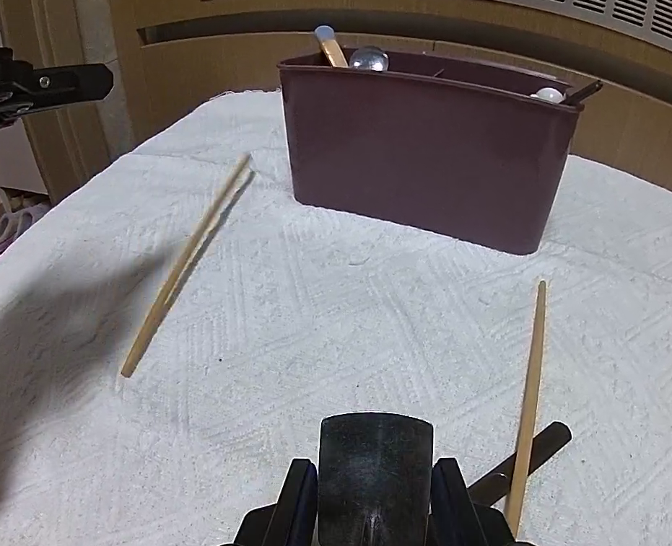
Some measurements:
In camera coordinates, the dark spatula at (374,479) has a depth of 10.1 cm.
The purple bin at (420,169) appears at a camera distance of 27.1 cm.
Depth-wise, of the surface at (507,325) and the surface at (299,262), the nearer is the surface at (507,325).
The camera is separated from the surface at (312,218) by 31.5 cm.
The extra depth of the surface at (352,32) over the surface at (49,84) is 31.0 cm.
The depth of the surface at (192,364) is 21.8 cm.
